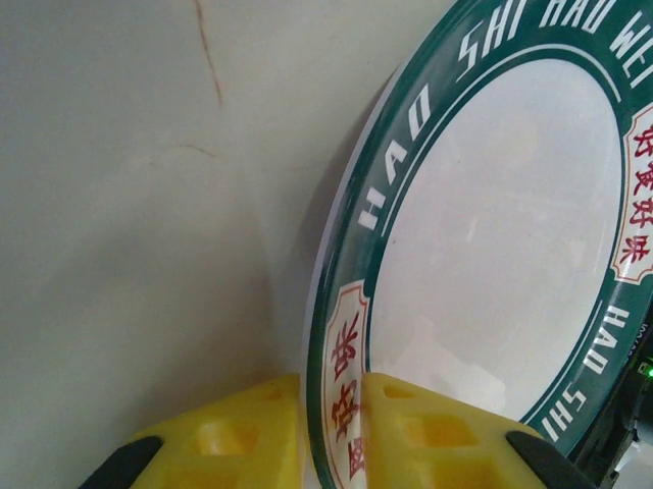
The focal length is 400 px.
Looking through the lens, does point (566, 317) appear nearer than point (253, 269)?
No

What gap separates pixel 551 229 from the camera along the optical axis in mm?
142

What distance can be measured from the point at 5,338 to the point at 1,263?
0.040 ft

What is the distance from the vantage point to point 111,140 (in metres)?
0.06

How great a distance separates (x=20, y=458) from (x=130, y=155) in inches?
2.11

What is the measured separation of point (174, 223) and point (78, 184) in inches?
0.62

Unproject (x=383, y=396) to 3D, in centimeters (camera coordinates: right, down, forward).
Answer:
(1.1, 2.9, 7.7)

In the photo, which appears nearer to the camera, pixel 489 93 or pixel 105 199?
pixel 105 199

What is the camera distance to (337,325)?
0.256 ft

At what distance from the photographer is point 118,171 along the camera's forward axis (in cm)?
6.3

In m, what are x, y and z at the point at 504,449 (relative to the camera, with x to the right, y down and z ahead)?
(0.026, 0.031, 0.059)

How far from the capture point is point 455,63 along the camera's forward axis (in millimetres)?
79

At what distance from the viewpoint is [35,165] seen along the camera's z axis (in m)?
0.06

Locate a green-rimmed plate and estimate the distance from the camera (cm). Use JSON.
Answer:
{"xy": [489, 234], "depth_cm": 12.0}

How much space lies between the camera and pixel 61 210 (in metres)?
0.06

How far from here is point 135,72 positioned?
0.06 meters

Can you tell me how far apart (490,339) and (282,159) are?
3.95 inches

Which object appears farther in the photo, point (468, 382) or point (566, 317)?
point (566, 317)
